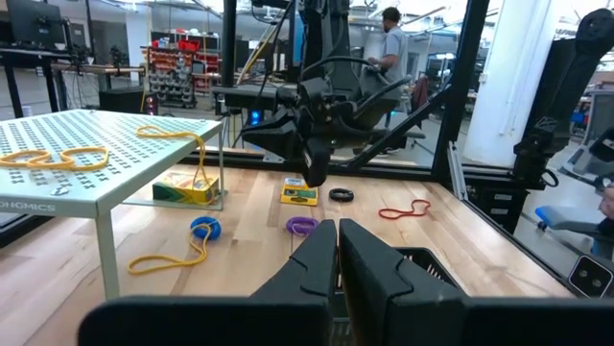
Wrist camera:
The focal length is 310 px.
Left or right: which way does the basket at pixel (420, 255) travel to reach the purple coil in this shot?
Left.
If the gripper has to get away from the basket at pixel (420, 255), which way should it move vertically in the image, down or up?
Up.
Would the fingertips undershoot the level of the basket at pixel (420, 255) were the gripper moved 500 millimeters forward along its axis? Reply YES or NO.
NO.
